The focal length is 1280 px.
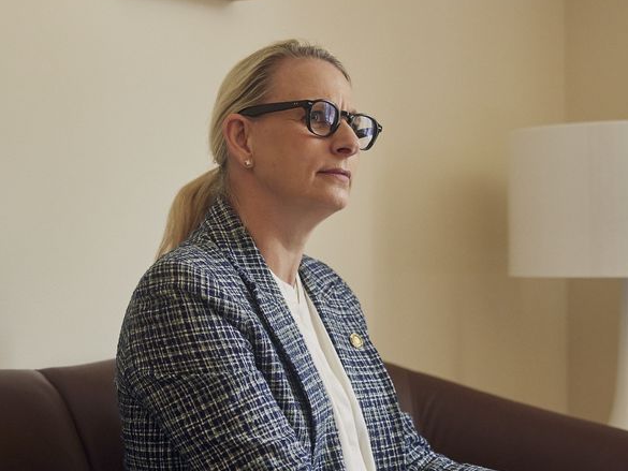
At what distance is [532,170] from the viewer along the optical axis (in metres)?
3.04

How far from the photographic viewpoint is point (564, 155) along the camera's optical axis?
298cm

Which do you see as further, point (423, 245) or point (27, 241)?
point (423, 245)

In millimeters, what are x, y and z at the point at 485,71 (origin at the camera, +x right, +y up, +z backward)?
(454, 436, -3485)

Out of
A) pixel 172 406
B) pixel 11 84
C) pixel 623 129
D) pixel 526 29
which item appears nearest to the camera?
pixel 172 406

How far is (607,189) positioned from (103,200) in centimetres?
117

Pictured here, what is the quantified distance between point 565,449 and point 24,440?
104 centimetres

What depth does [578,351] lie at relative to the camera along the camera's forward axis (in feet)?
12.3

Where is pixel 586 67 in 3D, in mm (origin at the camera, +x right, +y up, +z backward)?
(773, 479, -3759)

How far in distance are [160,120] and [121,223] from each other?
9.1 inches

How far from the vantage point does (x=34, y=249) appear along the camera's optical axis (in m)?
2.26

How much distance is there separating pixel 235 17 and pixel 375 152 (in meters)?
0.55

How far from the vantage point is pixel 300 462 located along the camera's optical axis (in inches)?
65.1

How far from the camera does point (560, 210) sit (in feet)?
9.78

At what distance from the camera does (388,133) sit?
3128mm

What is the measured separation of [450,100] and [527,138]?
0.35 metres

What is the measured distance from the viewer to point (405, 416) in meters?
2.17

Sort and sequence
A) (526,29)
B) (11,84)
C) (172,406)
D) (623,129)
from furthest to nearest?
(526,29), (623,129), (11,84), (172,406)

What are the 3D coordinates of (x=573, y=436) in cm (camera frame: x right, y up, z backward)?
(48, -38, -243)

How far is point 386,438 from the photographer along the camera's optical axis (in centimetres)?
203

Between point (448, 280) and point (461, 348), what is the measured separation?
19 cm

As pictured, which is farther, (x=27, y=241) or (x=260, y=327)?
(x=27, y=241)
